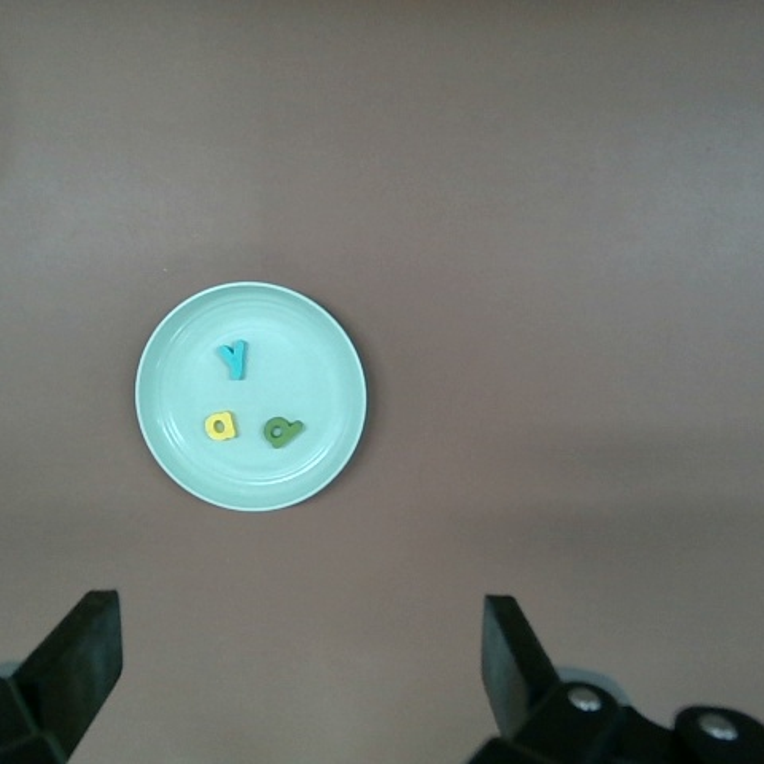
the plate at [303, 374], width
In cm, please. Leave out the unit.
20
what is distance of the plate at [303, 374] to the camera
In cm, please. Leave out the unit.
54
